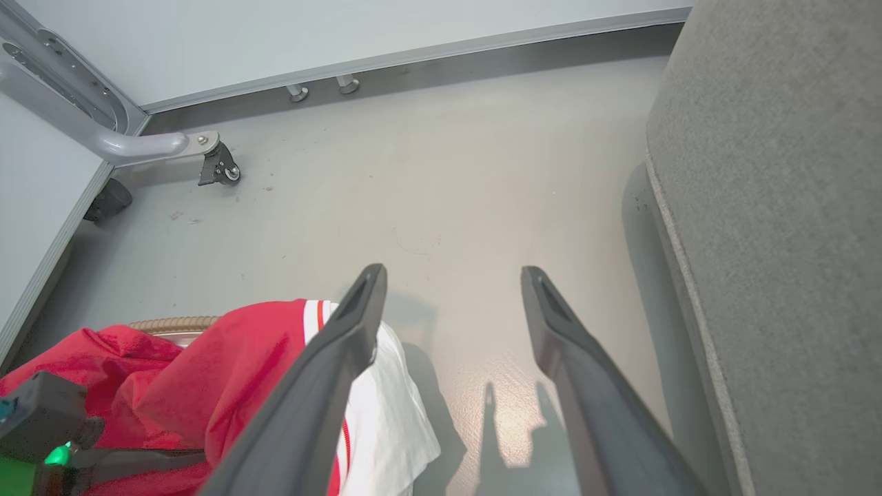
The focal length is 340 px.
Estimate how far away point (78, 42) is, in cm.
49.3
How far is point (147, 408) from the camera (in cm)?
22.8
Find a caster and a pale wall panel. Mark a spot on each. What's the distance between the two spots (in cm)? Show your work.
Caster: pixel (219, 165), depth ~ 52.1 cm
Pale wall panel: pixel (344, 34), depth ~ 48.2 cm
Gap in the image plane ~ 27.4 cm
Depth gap = 52.1 - 48.2 = 3.9 cm
Total distance = sqrt(gap in the image plane**2 + depth gap**2) = sqrt(27.4**2 + 3.9**2) = 27.7 cm
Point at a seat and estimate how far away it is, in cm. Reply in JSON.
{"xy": [778, 207], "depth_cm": 14.6}
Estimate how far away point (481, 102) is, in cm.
53.2
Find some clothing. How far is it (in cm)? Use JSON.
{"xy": [227, 373], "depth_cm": 22.8}
